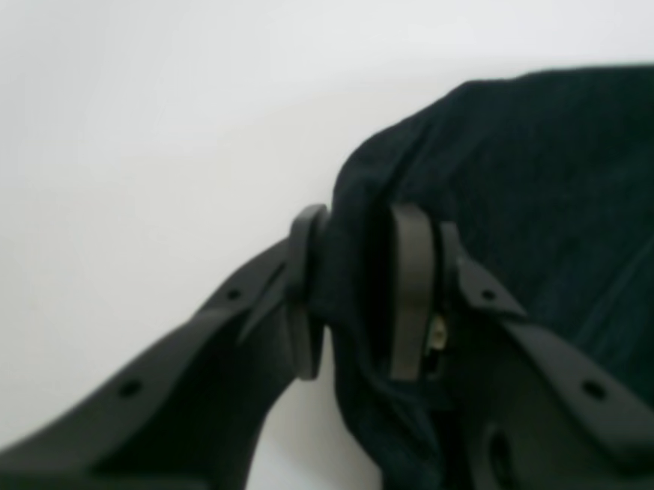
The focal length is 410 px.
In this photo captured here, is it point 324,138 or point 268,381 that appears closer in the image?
point 268,381

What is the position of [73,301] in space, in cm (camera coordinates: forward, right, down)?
(12.7, -7.4, 1.7)

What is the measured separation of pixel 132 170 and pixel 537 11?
0.144 m

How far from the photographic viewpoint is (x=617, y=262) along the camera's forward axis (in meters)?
0.142

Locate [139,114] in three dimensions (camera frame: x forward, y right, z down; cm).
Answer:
(12.6, -5.4, -3.8)

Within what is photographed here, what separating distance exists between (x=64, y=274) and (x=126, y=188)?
3.1 cm

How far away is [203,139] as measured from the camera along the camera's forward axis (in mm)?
128

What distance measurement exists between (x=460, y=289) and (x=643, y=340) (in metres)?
0.111

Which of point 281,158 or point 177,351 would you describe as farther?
point 281,158

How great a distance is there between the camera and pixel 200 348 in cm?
7.0

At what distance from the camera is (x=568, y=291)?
0.141 meters

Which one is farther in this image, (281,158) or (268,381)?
(281,158)

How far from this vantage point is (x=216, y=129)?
129 mm

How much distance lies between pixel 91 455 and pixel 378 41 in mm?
130

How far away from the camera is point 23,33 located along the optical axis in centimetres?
12.2

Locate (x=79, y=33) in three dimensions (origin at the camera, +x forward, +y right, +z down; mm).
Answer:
(123, -69, -60)

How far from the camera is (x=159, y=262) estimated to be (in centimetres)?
12.9

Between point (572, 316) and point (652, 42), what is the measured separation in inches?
4.24

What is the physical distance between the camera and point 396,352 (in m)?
0.093

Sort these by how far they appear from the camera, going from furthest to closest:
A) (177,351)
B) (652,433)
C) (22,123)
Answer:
(22,123), (177,351), (652,433)

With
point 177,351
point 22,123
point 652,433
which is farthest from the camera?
point 22,123

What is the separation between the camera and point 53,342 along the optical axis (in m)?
0.128
